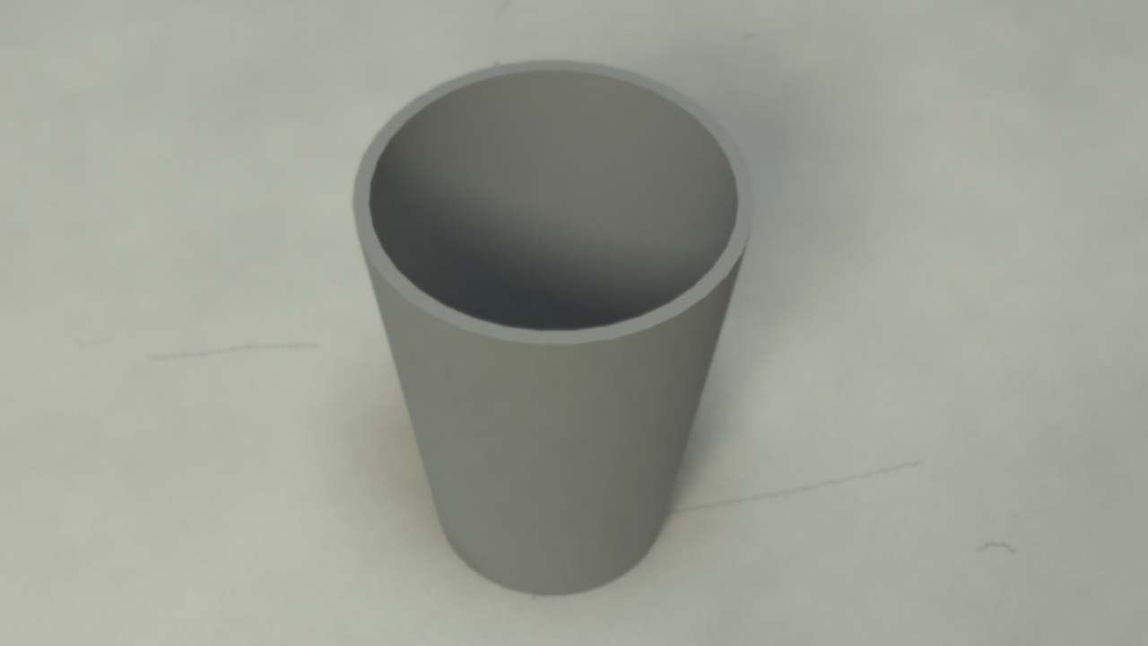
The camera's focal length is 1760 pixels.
**How far off is pixel column 547, row 566 from whoever took this picture?**
366 mm

**How far off is pixel column 222, row 176 from whoever took this picture?**
460 mm

**How far off is the cup near column 552, row 248 from whoever took this picture?**
374 mm

**How far off is pixel column 406, row 372 from whoever took this picture?**
331 mm

**How far off is pixel column 537, row 463 from whoever took this picture?**
331 mm

**How far off is pixel column 478, row 273 from whoever took this picture?**
372 mm

**Find the distance between the cup near column 552, row 248 and pixel column 547, row 566.**
67 mm

